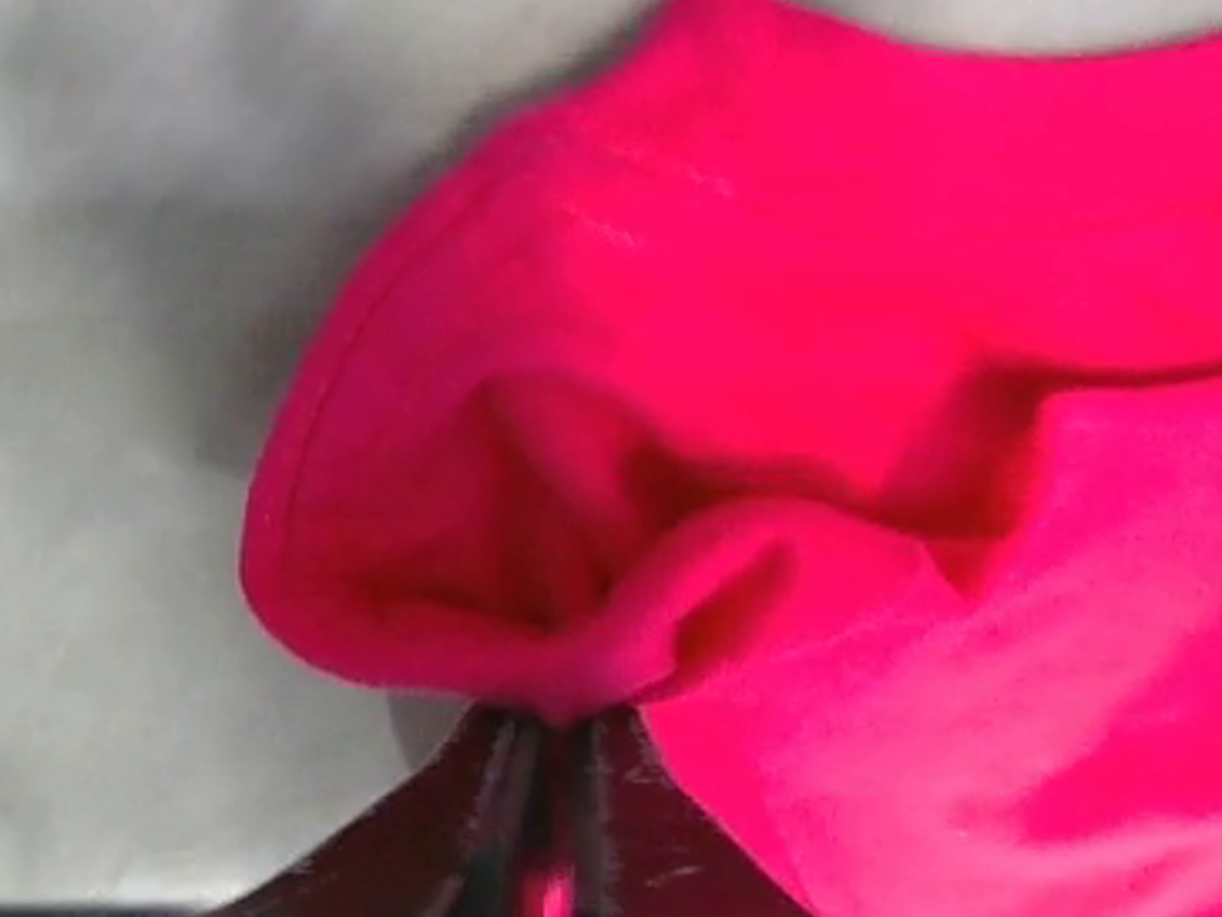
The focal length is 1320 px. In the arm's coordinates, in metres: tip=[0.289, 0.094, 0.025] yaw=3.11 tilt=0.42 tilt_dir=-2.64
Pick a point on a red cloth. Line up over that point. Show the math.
Red cloth: pixel (1112, 495)
Going straight down, the gripper lands at: (537, 628)
Gap right in the image ≈ 0.076 m
Gap up in the image ≈ 0.006 m
Image right, in the arm's axes = (cos(yaw), sin(yaw)) = (cos(3.11), sin(3.11)) = (-1.000, 0.032)
Image up, in the arm's axes = (-sin(yaw), cos(yaw)) = (-0.032, -1.000)
Move = gap right × image right + gap up × image up = 0.076 × (-1.000, 0.032) + 0.006 × (-0.032, -1.000) = (-0.076, -0.004) m
New position = tip + move = (0.289, 0.094) + (-0.076, -0.004) = (0.213, 0.090) m
Distance to move = √((-0.076)² + (-0.004)²) = 0.076 m
Lined up before the move (within 0.02 m)? 0.076 ≥ 0.02, so no
